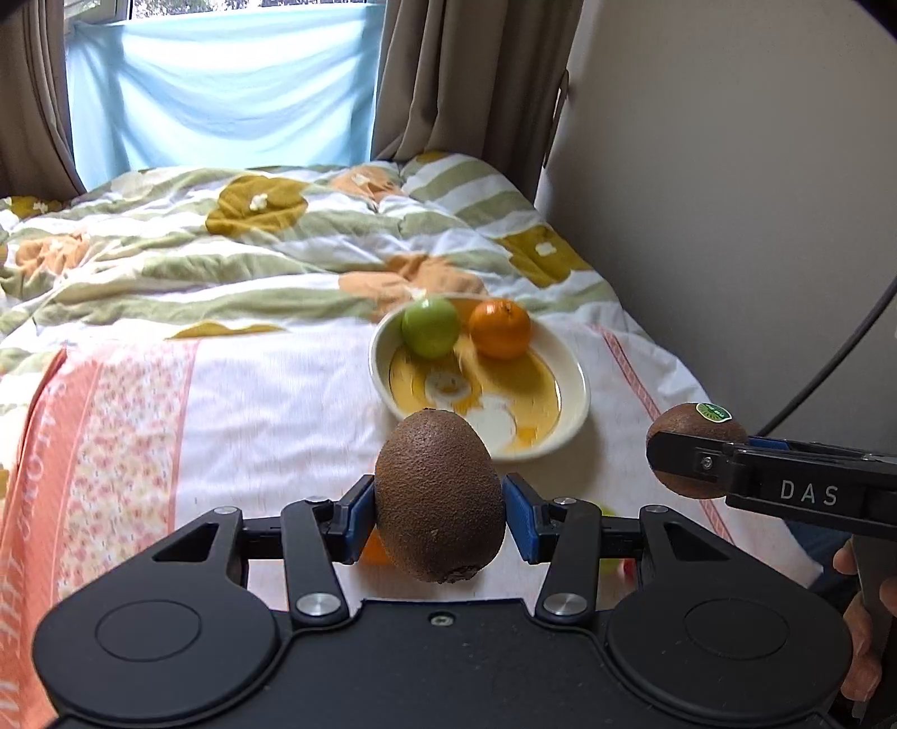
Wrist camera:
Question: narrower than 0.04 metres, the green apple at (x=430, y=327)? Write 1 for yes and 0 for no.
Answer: 0

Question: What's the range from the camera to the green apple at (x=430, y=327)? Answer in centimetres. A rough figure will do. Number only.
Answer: 37

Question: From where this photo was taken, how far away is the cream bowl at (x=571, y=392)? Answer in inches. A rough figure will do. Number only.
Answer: 15

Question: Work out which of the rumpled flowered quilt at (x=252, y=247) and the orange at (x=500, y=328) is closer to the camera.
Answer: orange

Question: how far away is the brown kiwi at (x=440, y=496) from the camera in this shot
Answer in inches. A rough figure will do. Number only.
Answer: 5

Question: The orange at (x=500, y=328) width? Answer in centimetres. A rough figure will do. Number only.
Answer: 6

